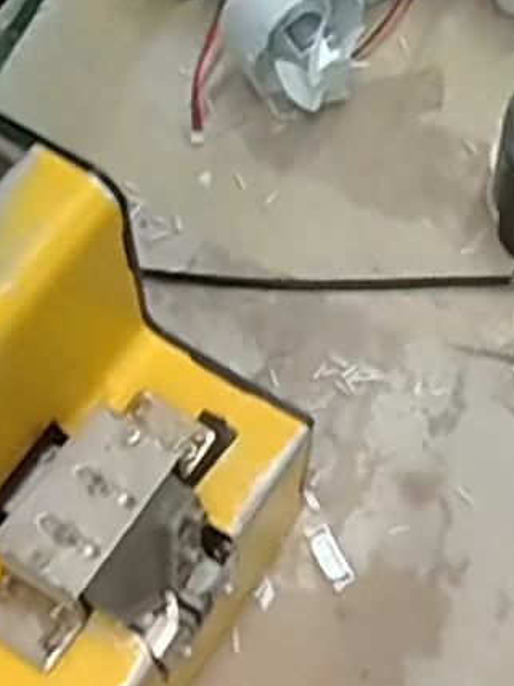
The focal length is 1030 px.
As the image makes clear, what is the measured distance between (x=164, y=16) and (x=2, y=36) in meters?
0.069

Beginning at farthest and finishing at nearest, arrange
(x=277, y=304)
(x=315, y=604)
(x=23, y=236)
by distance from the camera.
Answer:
(x=277, y=304)
(x=315, y=604)
(x=23, y=236)

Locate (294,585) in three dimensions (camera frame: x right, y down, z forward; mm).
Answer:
(13, 81, 341)

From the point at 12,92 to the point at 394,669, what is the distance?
276 mm

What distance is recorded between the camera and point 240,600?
33.9 cm

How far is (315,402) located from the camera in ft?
1.229

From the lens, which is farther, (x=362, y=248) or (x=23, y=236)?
(x=362, y=248)

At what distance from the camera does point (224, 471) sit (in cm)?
27.9

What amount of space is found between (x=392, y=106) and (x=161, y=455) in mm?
228

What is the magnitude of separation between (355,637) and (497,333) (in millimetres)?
127

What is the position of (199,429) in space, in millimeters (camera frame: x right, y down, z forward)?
(-15, 24, 282)

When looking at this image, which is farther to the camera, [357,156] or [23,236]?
[357,156]

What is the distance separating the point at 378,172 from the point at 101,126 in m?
0.113

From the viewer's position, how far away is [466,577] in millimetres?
340

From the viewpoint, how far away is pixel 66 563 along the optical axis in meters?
0.244

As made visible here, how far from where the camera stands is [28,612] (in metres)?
0.259

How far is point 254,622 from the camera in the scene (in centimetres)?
33.6

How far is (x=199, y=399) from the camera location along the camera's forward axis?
28.7 centimetres

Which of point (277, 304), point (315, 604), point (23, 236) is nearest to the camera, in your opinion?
point (23, 236)

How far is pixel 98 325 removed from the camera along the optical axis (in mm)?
292

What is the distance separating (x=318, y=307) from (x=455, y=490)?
8.9 cm

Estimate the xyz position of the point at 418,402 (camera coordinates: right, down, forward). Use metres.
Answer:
(0.059, 0.022, 0.373)
